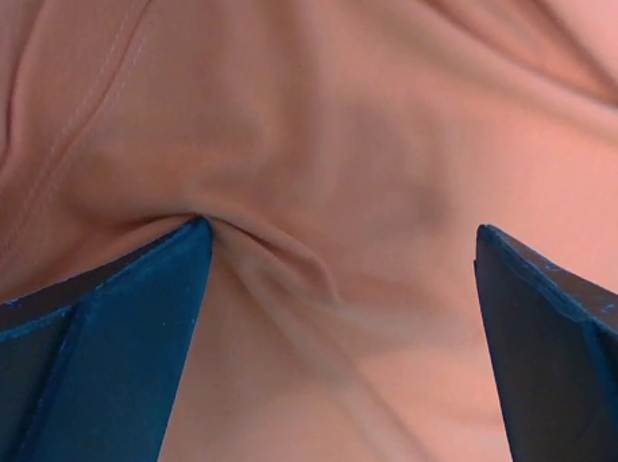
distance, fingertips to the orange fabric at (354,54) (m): 0.05
